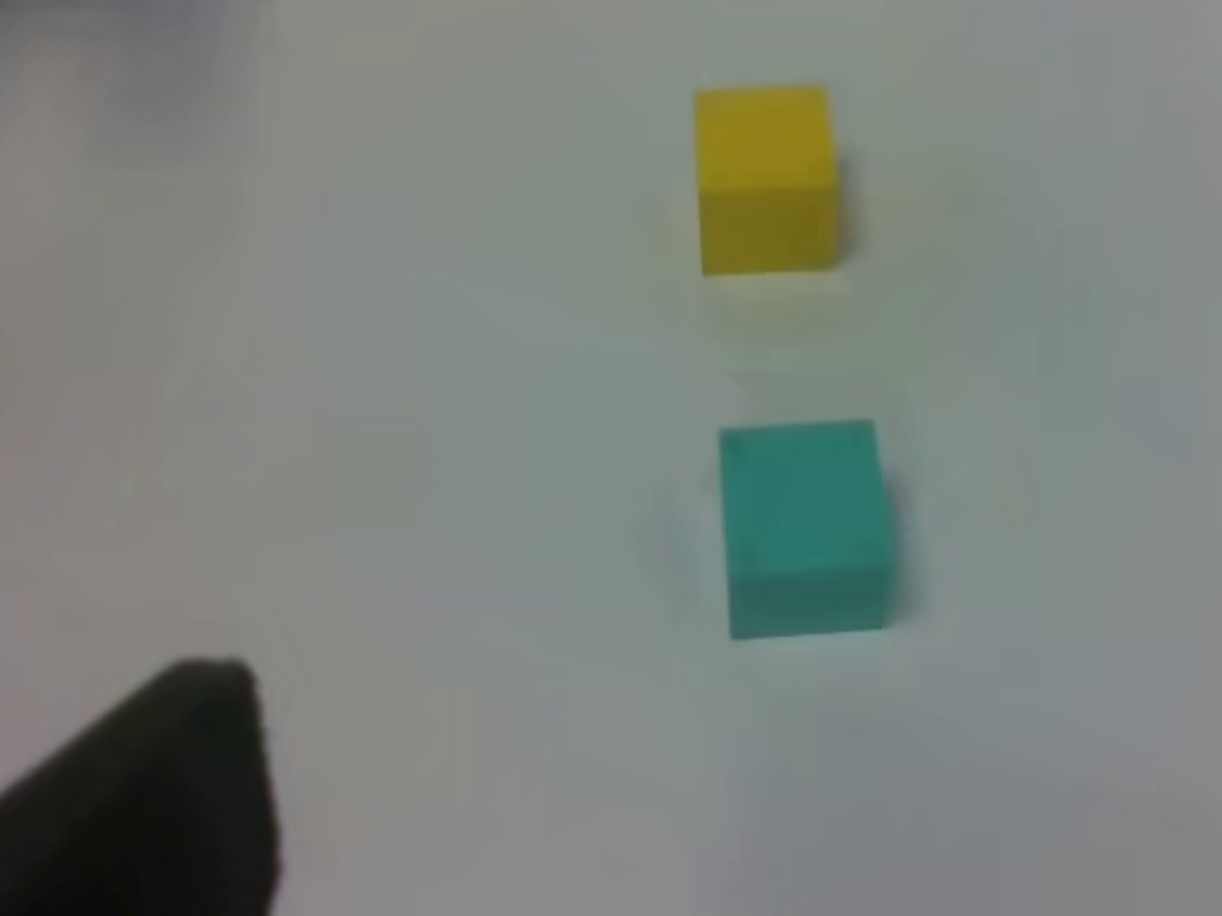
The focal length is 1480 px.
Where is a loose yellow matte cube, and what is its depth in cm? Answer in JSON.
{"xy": [764, 181], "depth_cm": 40.8}
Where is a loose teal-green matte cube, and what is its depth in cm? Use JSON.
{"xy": [805, 528], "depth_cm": 34.7}
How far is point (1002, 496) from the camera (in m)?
0.393
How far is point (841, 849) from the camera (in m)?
0.336
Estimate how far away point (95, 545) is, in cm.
37.8
